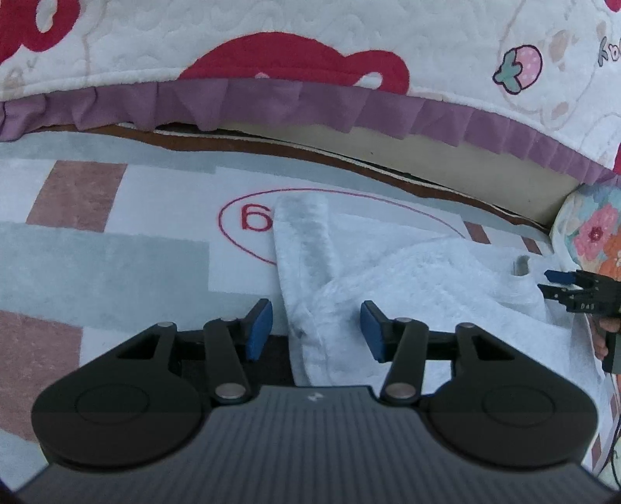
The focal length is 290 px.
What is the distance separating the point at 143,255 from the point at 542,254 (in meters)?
0.590

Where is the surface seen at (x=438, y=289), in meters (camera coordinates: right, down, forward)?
(0.089, 0.035, 0.190)

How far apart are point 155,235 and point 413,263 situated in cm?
17.3

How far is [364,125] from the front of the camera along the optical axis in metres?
0.257

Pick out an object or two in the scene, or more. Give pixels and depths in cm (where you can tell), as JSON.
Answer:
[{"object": "white fuzzy garment", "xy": [408, 287], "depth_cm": 18.2}, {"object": "floral cushion", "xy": [594, 233]}, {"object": "purple ruffle", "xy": [272, 105], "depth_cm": 22.4}, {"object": "mat", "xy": [97, 248], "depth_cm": 14.1}]

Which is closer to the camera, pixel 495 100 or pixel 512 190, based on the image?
pixel 495 100

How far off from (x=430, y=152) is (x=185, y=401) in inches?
12.77

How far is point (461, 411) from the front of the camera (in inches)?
1.92

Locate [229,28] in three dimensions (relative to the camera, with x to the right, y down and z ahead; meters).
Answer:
(-0.063, -0.159, 0.167)

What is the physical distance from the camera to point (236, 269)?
0.174 meters

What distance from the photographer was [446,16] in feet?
0.568

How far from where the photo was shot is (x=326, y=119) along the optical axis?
247 mm

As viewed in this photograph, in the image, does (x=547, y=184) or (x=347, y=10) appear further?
(x=547, y=184)

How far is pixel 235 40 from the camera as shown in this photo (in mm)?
176

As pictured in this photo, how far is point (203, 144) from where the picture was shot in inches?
9.01

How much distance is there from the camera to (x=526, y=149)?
289 mm

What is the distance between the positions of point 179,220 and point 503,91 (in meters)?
0.335

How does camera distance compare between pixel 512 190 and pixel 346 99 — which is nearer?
pixel 346 99
